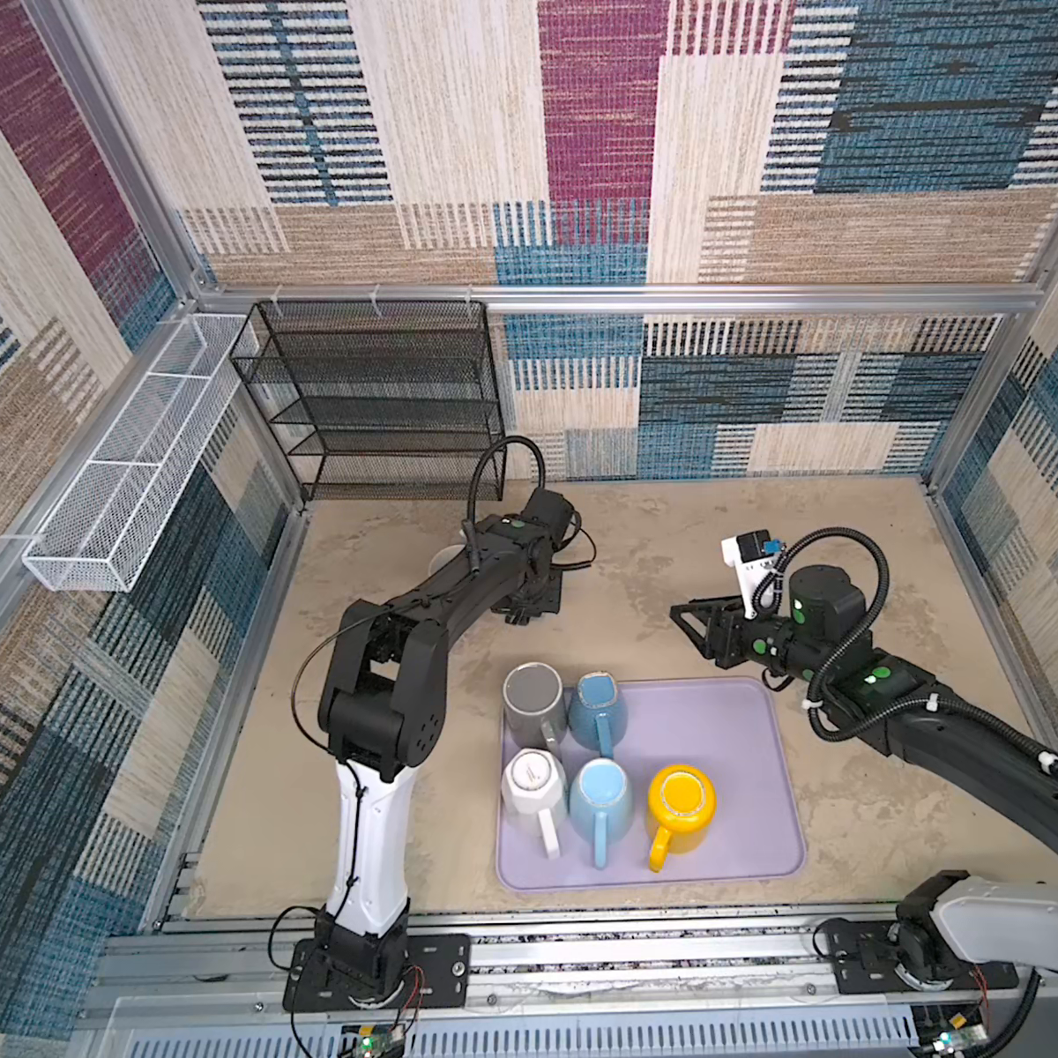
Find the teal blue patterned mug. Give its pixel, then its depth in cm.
(597, 716), 84.8 cm
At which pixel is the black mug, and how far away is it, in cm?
(562, 532), 84.7 cm
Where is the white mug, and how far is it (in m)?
(533, 791), 0.769 m
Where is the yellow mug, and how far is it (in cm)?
(683, 800), 77.1 cm
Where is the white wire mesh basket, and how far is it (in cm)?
(112, 514), 73.3 cm
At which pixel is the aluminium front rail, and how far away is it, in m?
(206, 984), 0.758 m
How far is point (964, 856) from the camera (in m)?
0.83
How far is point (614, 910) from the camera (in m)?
0.82
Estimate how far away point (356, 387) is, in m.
1.10
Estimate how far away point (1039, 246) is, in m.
0.93
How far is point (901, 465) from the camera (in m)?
1.26
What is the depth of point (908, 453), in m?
1.24
